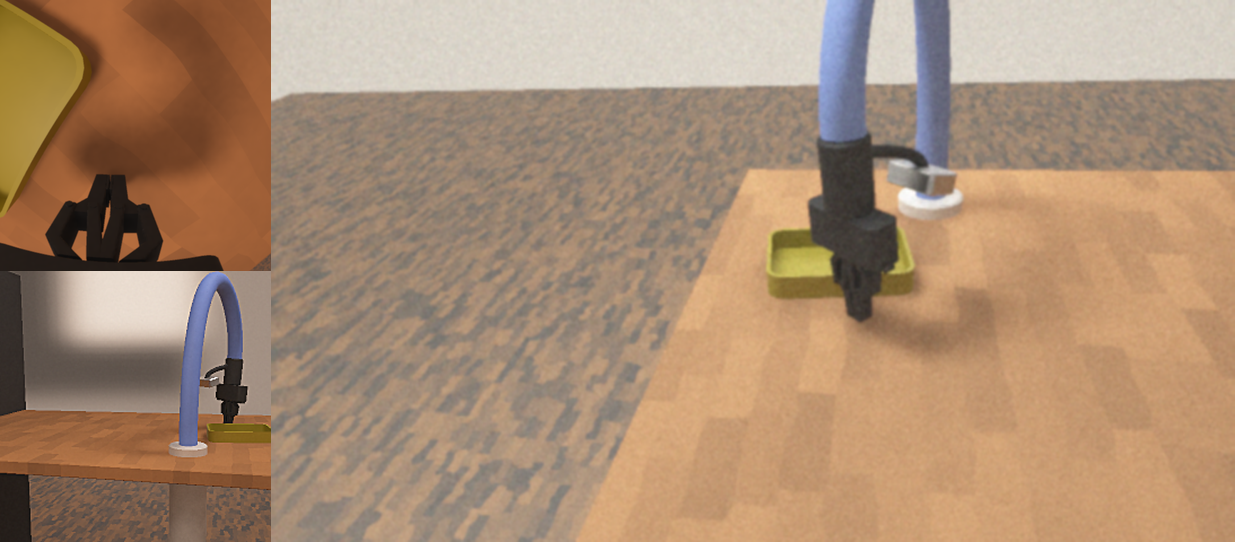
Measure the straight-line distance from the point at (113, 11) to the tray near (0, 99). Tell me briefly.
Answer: 120 mm or so.
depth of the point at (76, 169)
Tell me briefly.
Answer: Close to 148 mm.
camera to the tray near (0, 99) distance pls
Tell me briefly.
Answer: 123 mm from the camera.
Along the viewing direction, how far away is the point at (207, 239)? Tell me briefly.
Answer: Roughly 187 mm.
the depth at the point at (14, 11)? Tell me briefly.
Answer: Roughly 83 mm.
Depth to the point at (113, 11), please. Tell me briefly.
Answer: Estimated at 117 mm.
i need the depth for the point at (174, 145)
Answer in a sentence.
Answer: It's roughly 149 mm from the lens.
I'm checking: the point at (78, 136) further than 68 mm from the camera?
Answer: Yes.
